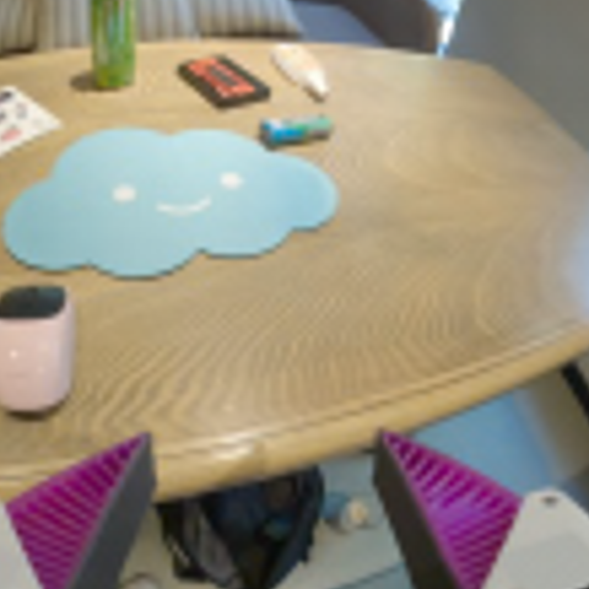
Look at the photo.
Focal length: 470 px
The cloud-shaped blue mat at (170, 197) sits 0.413m from the camera.
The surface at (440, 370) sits 0.355m from the camera.
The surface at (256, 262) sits 0.388m from the camera.
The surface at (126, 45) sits 0.487m from the camera.
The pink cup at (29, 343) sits 0.270m from the camera.
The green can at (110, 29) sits 0.457m from the camera.
